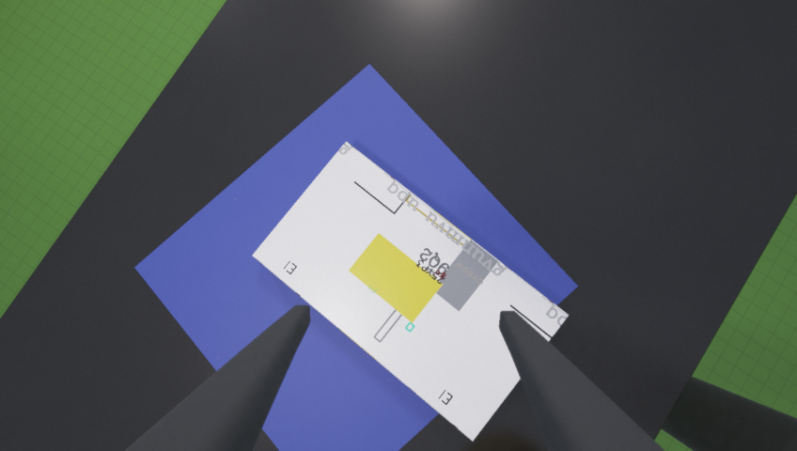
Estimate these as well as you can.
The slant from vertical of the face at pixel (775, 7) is 90 deg.
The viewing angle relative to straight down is 6 deg.
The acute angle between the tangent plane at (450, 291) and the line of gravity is 90 deg.
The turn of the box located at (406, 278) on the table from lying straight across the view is 39 deg.
